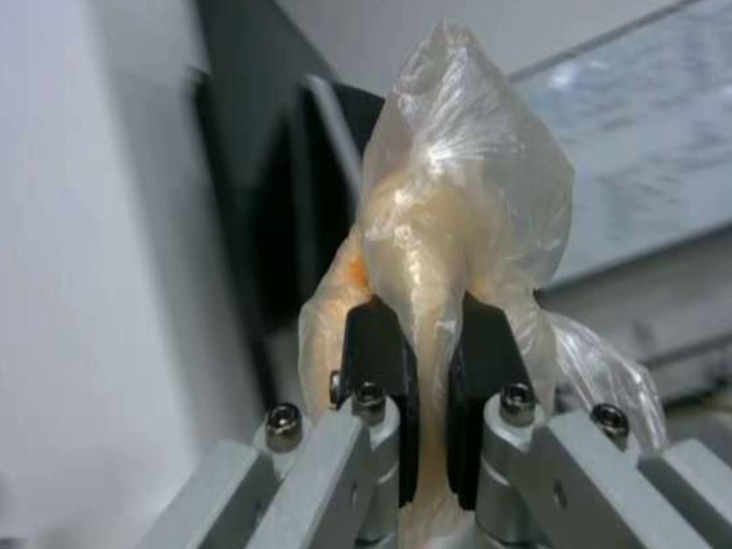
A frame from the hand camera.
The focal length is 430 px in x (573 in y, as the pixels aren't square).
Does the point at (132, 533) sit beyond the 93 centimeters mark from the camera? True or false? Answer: false
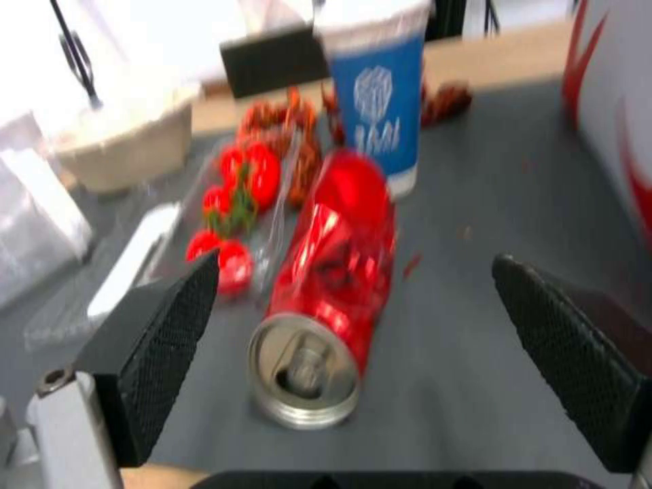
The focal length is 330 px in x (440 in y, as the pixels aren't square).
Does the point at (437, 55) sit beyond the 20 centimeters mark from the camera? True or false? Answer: true
